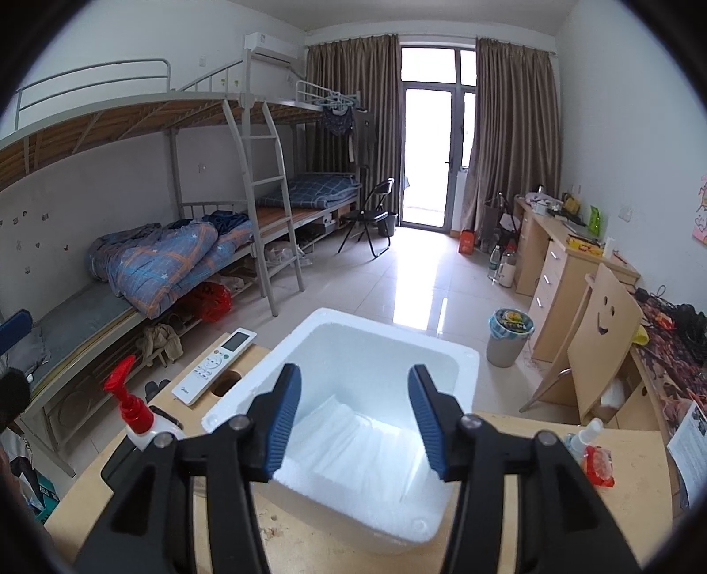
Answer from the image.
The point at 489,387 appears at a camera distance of 1.28 m.
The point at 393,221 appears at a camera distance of 3.15 m.
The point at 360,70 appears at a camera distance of 2.53 m.
